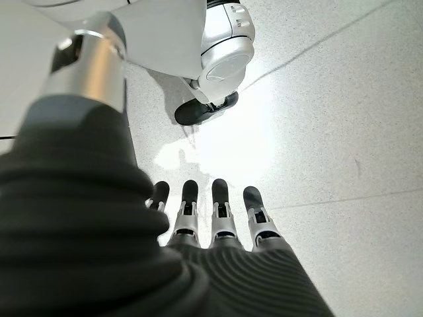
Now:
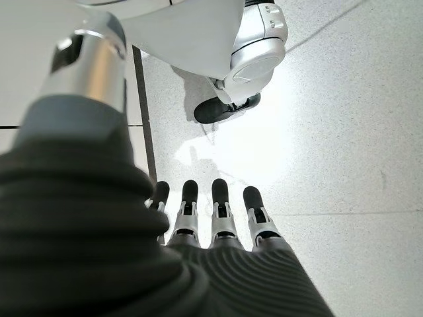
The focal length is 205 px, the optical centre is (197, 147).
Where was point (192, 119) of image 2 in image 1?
[173, 122]
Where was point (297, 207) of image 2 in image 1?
[281, 200]
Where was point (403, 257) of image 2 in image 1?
[383, 238]
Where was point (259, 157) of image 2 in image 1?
[241, 155]
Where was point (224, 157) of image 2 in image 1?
[208, 157]
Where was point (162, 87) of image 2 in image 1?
[141, 91]
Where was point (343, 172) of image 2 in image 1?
[320, 162]
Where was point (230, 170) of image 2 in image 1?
[214, 169]
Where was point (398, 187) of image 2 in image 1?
[372, 173]
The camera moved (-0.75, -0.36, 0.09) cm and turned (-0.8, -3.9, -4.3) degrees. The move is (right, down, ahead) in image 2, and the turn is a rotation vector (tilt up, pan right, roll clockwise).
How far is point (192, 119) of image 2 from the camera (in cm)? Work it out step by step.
Same point in image 1: (173, 122)
Lens distortion: small
Corrected for the turn = (173, 122) rotated by (0.8, 3.9, 4.3) degrees = (189, 118)
Disparity in x = 189 - 192 = -3 px, too small to triangulate
Depth ≈ 59.4 cm
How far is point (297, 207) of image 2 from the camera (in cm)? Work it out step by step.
Same point in image 1: (281, 200)
Lens distortion: small
Corrected for the turn = (281, 200) rotated by (0.8, 3.9, 4.3) degrees = (293, 205)
Disparity in x = 293 - 297 = -4 px, too small to triangulate
Depth ≈ 57.8 cm
